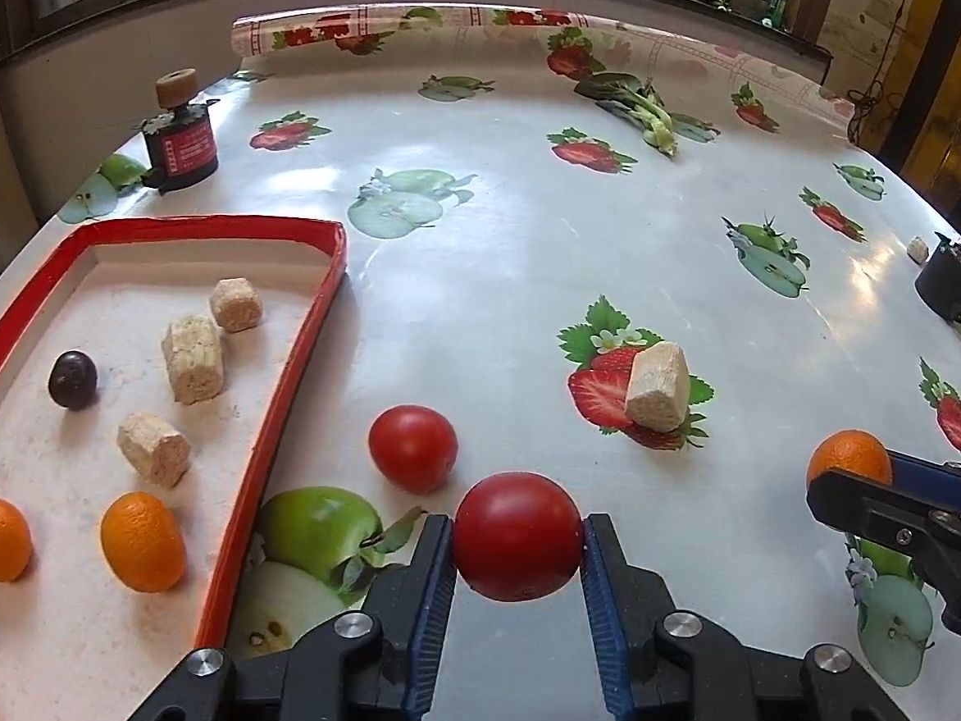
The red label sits 0.291 metres from the camera.
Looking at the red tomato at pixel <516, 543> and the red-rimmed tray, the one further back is the red-rimmed tray.
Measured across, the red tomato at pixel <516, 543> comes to 0.029 metres.
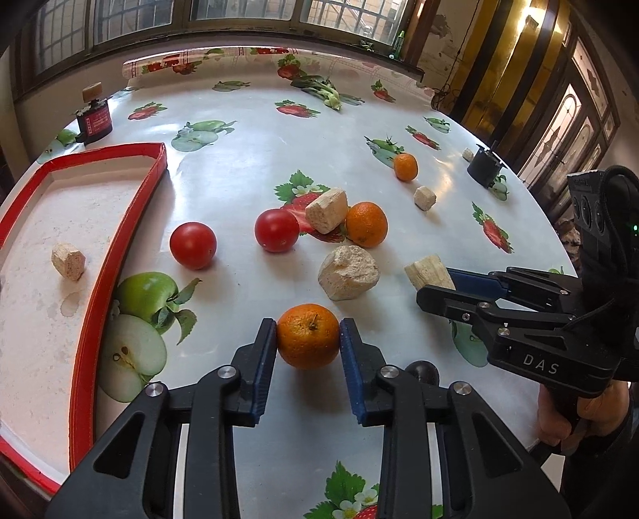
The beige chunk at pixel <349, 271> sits 0.153 metres from the camera.
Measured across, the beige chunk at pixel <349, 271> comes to 0.040 metres.
